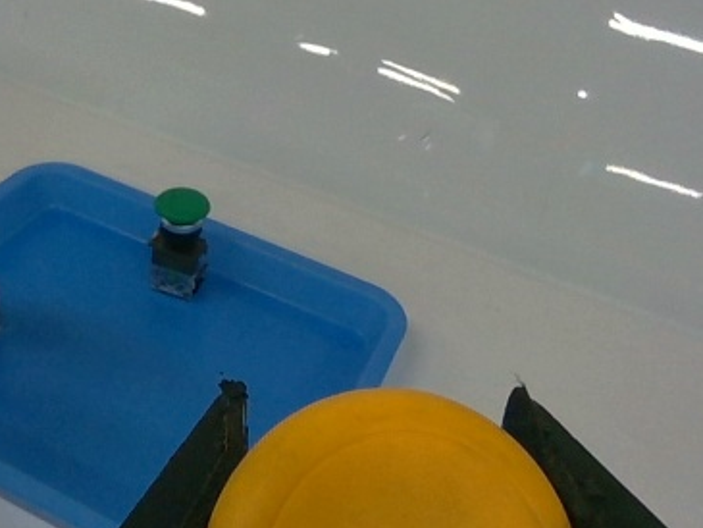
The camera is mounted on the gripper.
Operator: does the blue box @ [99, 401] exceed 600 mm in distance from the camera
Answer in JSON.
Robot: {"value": false}
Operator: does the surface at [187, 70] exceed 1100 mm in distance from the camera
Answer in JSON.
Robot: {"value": false}
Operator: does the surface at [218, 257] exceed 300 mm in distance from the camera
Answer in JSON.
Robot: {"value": true}
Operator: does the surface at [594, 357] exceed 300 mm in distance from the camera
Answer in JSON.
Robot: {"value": true}
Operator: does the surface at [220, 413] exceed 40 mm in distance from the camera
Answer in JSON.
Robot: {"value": true}
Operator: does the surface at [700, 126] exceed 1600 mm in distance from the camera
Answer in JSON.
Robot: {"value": false}
